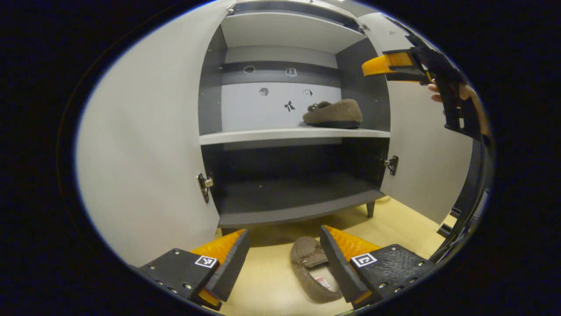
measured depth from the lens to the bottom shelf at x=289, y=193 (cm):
30.5
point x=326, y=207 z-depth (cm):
23.9
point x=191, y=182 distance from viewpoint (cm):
15.9
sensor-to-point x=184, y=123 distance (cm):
14.9
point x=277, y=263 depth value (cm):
19.2
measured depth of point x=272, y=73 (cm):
40.7
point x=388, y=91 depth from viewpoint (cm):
26.4
